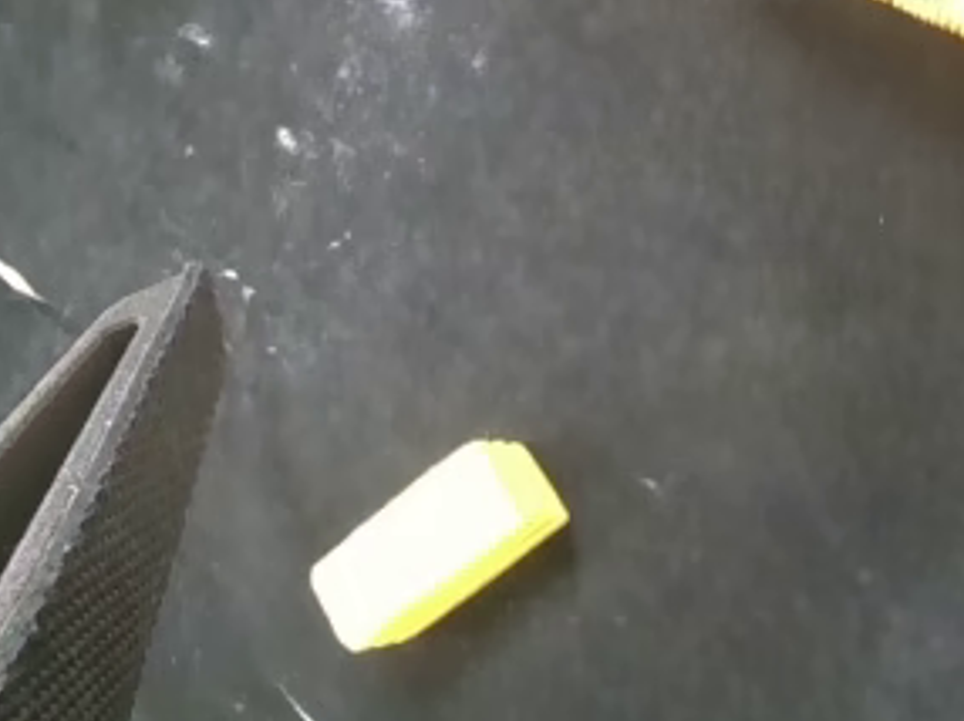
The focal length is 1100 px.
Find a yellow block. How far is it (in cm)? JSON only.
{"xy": [480, 510], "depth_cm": 29.2}
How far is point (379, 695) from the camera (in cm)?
33.2
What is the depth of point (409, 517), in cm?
30.0
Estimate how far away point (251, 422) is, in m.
0.365
